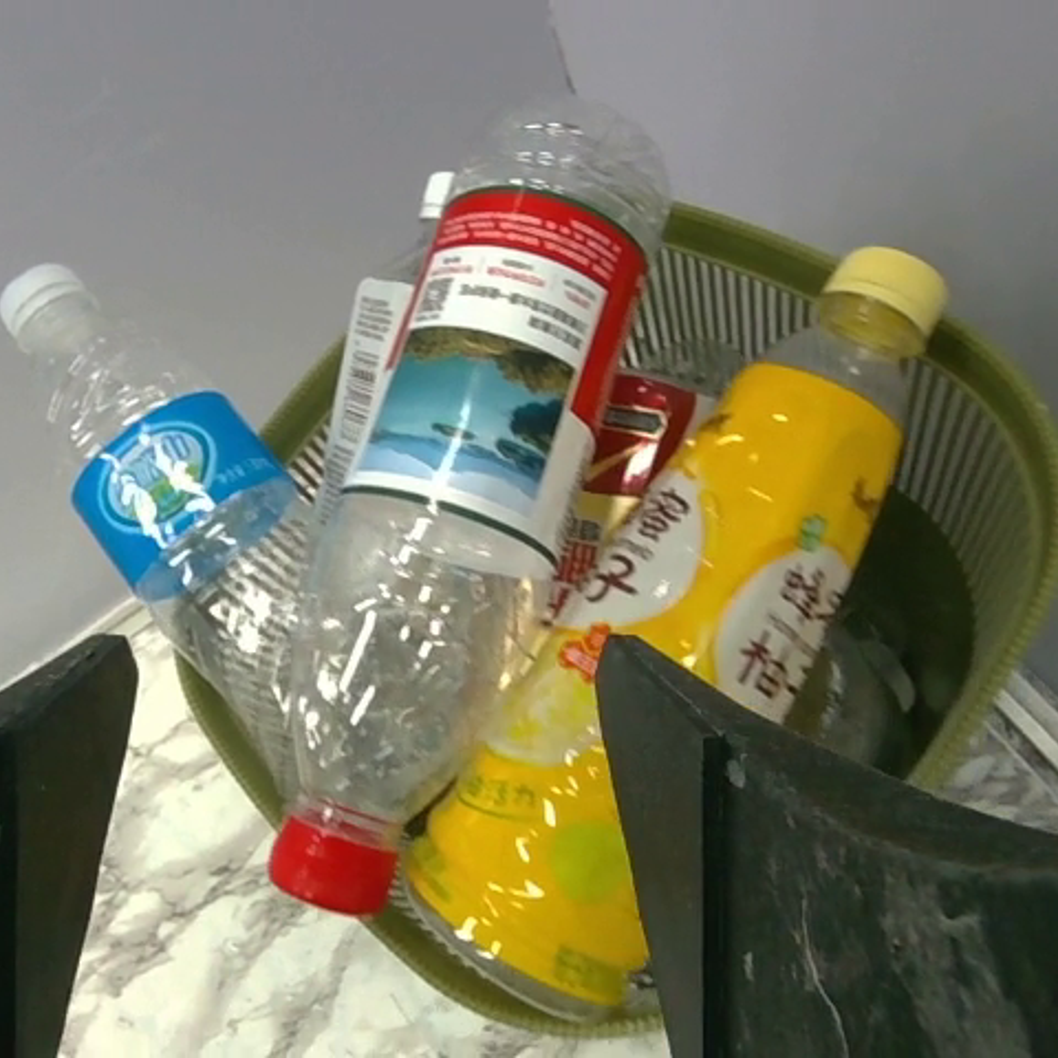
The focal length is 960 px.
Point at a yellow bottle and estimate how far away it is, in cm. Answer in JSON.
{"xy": [717, 583], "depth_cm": 23.8}
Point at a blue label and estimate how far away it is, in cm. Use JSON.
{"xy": [192, 457], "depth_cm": 30.2}
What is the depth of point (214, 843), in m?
0.64
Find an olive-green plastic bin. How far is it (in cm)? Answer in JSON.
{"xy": [964, 560], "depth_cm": 32.0}
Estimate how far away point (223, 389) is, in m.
0.65
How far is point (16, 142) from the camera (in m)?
0.47
